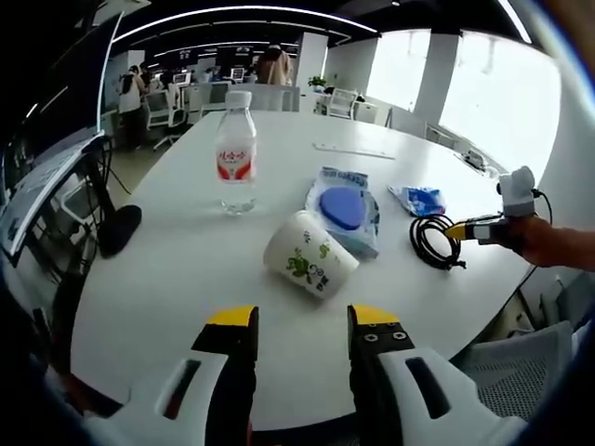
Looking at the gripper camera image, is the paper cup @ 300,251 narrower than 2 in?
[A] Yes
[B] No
B

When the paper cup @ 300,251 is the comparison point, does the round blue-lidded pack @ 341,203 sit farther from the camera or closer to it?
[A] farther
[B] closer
A

